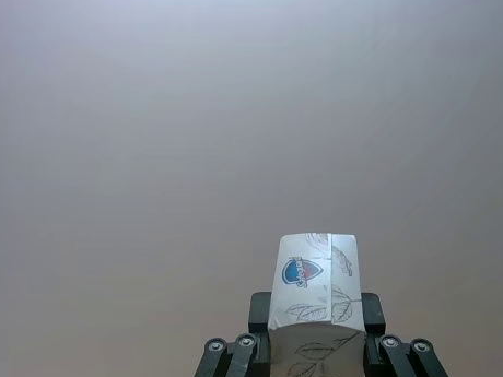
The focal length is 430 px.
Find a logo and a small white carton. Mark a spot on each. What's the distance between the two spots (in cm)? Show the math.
Logo: at (301, 270), depth ≈ 16.7 cm
Small white carton: at (315, 319), depth ≈ 15.0 cm
Gap across the image ≈ 1.6 cm
Depth gap = 16.7 - 15.0 = 1.7 cm
Distance = √(gap across the image² + depth gap²) = √(1.6² + 1.7²) = 2.3 cm
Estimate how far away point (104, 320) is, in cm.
51.3
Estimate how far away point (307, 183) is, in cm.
46.3
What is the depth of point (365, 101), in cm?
45.3
